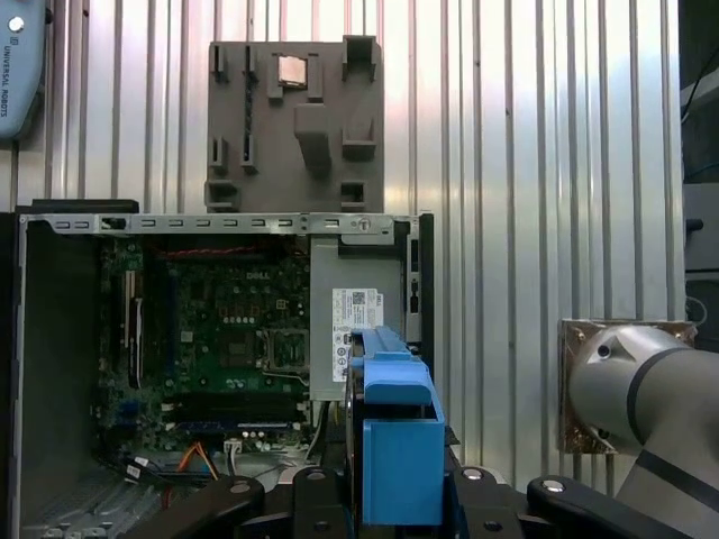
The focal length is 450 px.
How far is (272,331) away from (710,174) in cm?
159.3

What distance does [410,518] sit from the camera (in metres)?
0.112

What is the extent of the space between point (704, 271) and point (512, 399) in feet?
2.596

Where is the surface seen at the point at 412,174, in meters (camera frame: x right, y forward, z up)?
(0.068, 0.543, 0.122)

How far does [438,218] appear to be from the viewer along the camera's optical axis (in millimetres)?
540

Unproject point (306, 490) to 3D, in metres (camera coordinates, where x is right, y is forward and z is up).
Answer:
(-0.012, 0.107, -0.052)

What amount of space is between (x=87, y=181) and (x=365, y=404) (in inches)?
21.47

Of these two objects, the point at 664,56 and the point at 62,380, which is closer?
the point at 62,380

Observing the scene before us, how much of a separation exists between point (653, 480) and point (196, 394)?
0.455 m

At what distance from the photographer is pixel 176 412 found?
495 millimetres

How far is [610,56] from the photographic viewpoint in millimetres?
554

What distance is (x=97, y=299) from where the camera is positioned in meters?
0.502

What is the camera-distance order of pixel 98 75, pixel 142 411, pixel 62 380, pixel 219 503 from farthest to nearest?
pixel 98 75, pixel 142 411, pixel 62 380, pixel 219 503

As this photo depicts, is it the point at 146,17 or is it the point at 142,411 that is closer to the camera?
the point at 142,411

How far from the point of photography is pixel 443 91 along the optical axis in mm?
547

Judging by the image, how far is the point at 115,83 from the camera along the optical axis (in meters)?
0.536

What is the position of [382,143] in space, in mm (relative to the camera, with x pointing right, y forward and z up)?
(31, 538, 159)

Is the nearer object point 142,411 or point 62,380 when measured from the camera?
point 62,380

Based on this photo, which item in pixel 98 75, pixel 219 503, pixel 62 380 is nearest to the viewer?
pixel 219 503

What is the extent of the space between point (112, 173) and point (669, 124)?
2.261 ft

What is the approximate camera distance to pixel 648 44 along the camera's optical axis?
557mm

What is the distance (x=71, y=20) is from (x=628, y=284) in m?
0.756

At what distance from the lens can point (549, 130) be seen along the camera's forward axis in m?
0.548
